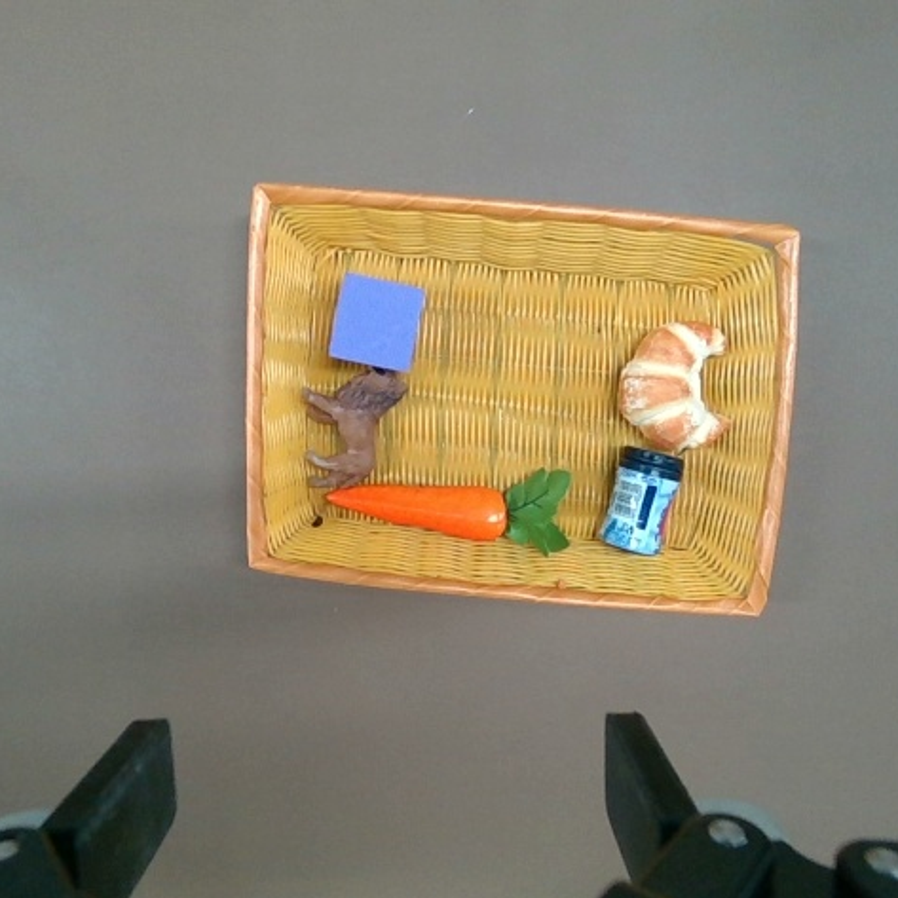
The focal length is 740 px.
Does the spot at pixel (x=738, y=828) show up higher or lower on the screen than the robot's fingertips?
Lower.
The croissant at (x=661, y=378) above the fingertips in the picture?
Yes.
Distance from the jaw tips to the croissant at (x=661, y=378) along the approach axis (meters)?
~0.394 m.
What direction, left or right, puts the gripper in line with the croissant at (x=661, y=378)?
Right.
